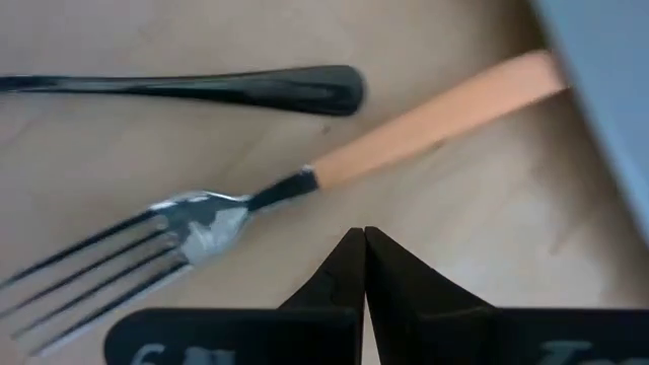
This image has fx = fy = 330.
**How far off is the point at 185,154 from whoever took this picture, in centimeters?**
~10.2 cm.

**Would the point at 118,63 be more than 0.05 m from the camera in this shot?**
Yes.

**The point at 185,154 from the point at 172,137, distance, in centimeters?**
~0.6 cm.

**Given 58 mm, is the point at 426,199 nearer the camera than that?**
No.

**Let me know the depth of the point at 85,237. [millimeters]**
~98 mm.

